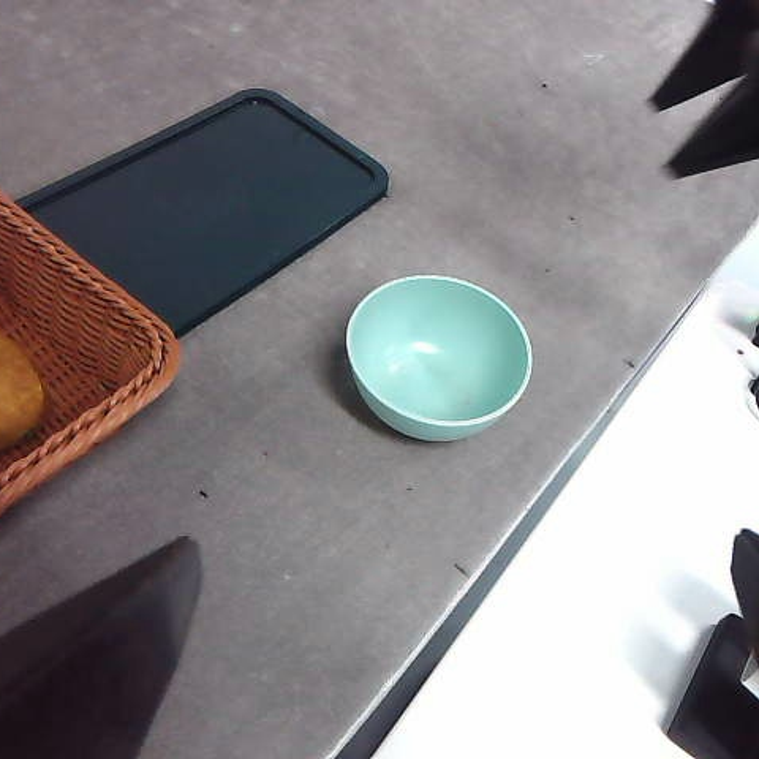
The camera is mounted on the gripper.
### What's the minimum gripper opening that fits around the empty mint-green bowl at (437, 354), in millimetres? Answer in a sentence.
Measured across, the empty mint-green bowl at (437, 354) comes to 123 mm.

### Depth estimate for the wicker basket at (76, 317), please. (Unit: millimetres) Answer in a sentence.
Measured from the camera, the wicker basket at (76, 317) is 430 mm away.

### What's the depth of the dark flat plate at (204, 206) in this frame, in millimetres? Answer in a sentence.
Relative to the camera, the dark flat plate at (204, 206) sits at a depth of 553 mm.

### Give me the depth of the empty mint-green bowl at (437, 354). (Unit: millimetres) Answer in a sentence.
Seen from the camera, the empty mint-green bowl at (437, 354) lies at a depth of 518 mm.

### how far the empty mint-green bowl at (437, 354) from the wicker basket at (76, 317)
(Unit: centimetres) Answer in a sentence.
The empty mint-green bowl at (437, 354) and the wicker basket at (76, 317) sit about 22.9 cm from each other.

